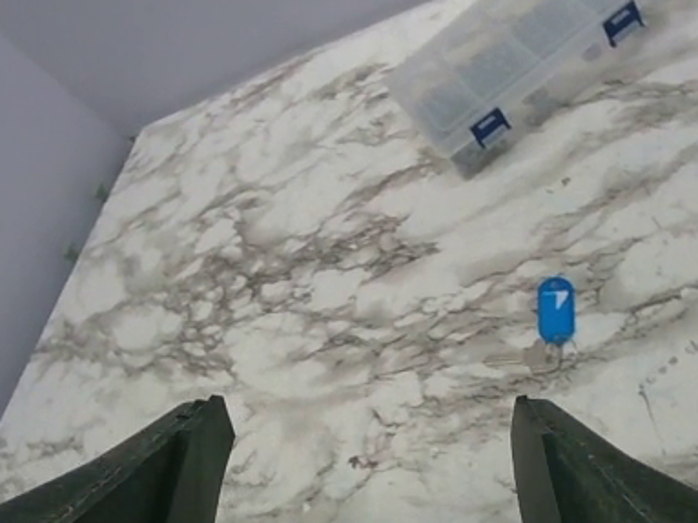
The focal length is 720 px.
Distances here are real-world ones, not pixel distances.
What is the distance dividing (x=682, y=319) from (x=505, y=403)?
11.4 cm

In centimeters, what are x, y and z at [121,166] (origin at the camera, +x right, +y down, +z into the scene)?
(-33.0, -13.5, 107.2)

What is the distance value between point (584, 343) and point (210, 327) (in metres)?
0.362

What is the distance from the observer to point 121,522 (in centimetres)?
9.4

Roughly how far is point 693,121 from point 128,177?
28.45 inches

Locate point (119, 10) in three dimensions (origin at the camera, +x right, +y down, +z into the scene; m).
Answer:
(-0.272, -0.297, 0.891)

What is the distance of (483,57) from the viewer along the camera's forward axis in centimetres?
56.8

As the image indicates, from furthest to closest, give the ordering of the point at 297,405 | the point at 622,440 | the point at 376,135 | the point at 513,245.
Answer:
the point at 376,135, the point at 297,405, the point at 513,245, the point at 622,440

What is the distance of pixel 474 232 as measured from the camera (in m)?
0.530

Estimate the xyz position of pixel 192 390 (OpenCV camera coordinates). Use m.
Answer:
(-0.136, 0.113, 0.624)

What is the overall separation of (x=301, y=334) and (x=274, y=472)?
0.386 ft

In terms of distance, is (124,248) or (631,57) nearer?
(631,57)

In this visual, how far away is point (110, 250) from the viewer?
0.877m

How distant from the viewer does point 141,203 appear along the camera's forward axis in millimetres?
904

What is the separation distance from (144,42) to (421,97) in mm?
476

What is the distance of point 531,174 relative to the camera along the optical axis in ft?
1.736

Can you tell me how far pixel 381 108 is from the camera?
0.699 m

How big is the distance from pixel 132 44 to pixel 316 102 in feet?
0.971

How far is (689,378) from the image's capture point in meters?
0.369

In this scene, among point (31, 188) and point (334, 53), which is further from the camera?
point (31, 188)

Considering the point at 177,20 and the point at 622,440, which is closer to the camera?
the point at 622,440

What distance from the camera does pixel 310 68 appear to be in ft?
2.743

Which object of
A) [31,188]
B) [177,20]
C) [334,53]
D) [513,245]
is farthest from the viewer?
[31,188]
